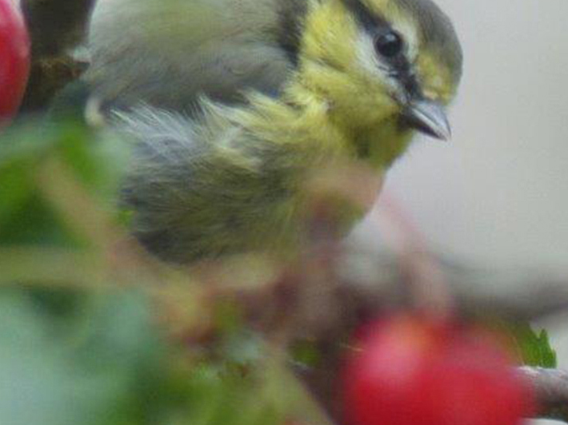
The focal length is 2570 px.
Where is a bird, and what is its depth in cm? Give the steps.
Position in the image: (262, 98)
Endpoints: (128, 143), (454, 31)
Span in pixels = √((454 − 128)² + (143 − 31)²) = 345 px
Real span ≈ 4.5 cm
Distance from the camera = focal length × real span / span in pixels = 2570 × 4.5 / 345 = 33.5 cm
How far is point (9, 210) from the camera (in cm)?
15.4
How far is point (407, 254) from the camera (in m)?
0.16
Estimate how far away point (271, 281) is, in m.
0.15
